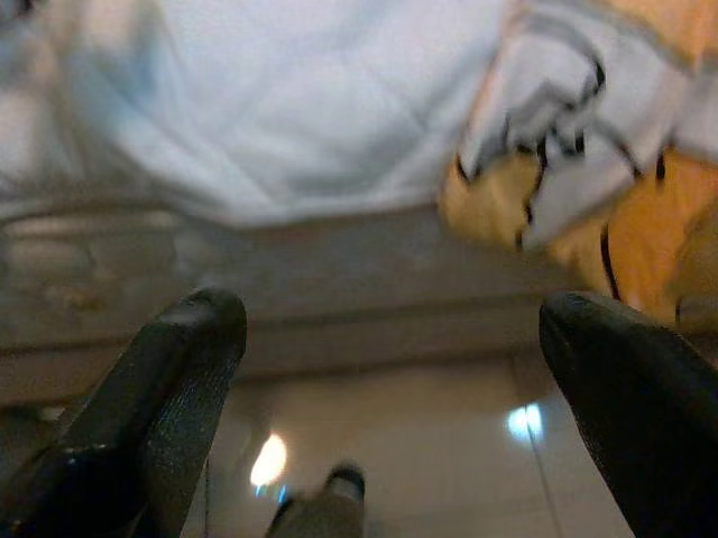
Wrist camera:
Operator: Estimate how far from the lens the spot at pixel <218, 61> is.
Robot: 31.1 cm.
Operator: I'd like the distance from the camera to the spot at pixel <217, 43>.
Robot: 31.4 cm.
Operator: Give the depth of the spot at pixel <135, 50> relative to the camera.
Robot: 30.5 cm.
Operator: Estimate depth: the spot at pixel <121, 253>.
Robot: 37.2 cm.
